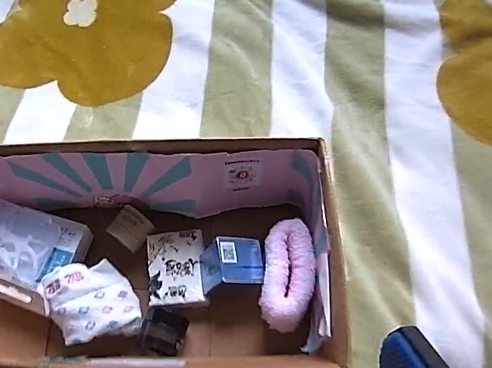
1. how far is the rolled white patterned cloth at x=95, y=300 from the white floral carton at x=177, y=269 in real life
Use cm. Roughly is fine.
7 centimeters
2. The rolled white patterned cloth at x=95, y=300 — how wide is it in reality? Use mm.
71 millimeters
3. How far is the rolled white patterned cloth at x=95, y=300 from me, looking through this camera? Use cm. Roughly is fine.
36 centimeters
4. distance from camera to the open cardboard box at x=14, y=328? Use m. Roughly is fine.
0.40 meters
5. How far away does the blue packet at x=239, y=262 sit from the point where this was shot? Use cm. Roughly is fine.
36 centimeters
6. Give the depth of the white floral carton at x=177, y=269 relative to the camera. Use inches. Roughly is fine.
15 inches
